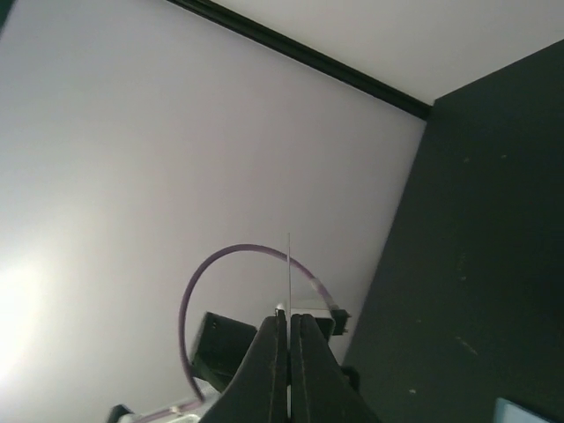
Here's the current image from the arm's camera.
Which of the surface at [442, 59] or the surface at [299, 289] is the shorter distance from the camera?
=> surface at [442, 59]
Is it the case that the surface at [375, 67] lies farther from the camera than the surface at [393, 378]? (Y/N)
=> Y
What's the camera depth reading for the surface at [270, 50] in centimetres? Digits only.
=> 80.3
depth from camera for the surface at [239, 50]
Report lengths in centimetres. Digits only.
=> 79.0
The surface at [393, 378] from the surface at [375, 67], distance in centimetres? Digits only.
=> 65.5
At what distance from the camera does the surface at [108, 186] appear in centimetres? Digits only.
=> 74.8
